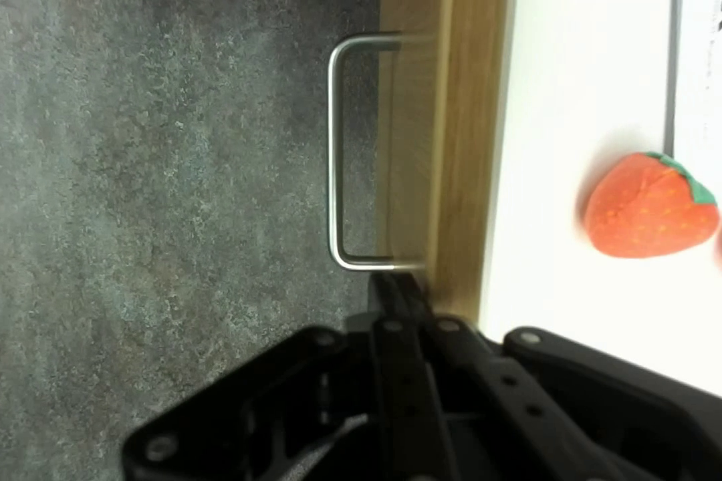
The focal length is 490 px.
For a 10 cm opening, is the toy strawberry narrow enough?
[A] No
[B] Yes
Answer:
B
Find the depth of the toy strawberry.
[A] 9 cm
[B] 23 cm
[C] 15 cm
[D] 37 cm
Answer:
B
